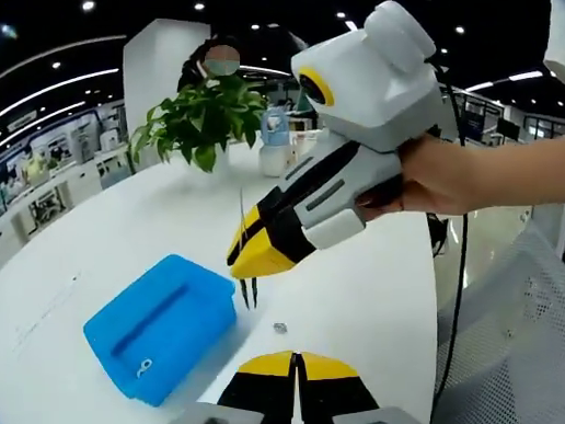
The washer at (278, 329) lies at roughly 24.1 centimetres from the camera.
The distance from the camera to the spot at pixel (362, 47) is 8.8 centimetres.
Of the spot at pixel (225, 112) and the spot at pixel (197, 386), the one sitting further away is the spot at pixel (225, 112).
